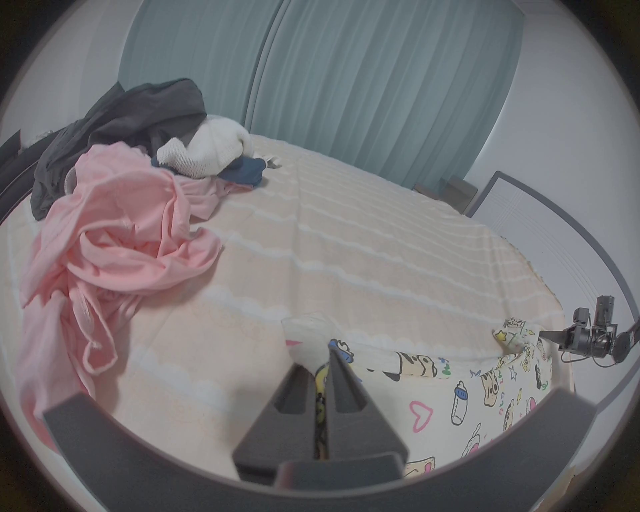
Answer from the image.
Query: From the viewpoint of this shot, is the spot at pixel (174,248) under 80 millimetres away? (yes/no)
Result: No
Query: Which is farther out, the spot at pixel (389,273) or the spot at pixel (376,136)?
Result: The spot at pixel (376,136)
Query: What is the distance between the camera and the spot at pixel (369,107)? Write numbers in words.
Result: Eight hundred ninety-three millimetres
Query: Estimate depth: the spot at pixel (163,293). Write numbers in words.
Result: One hundred twenty millimetres
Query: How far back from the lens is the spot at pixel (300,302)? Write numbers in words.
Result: One hundred sixty-five millimetres
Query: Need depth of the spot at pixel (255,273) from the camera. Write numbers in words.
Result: One hundred seventy-three millimetres
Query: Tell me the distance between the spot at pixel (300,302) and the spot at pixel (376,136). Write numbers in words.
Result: One thousand two hundred ninety-four millimetres
